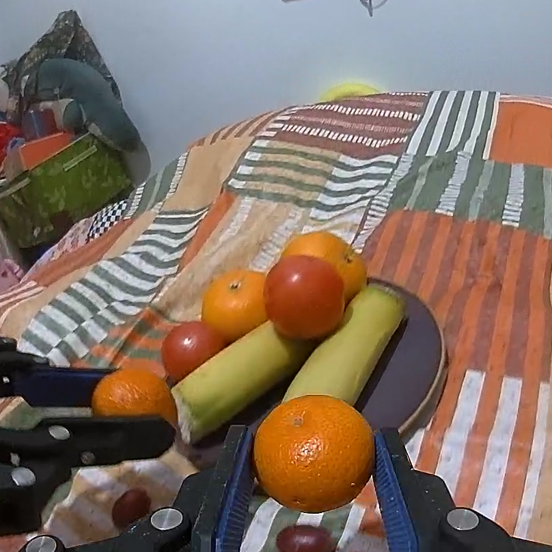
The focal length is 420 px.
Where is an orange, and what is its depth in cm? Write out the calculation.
Location: (312, 447)
Endpoints: (253, 453), (374, 453)
Size in pixels = 374 - 253 = 121 px
Physical size ≈ 3.2 cm
Depth = focal length * physical size / size in pixels = 420 * 3.2 / 121 = 11.1 cm
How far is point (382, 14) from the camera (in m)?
0.941
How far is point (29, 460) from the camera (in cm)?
10.2
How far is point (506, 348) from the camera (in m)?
0.258
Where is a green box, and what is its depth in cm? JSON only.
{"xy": [65, 188], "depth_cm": 130.2}
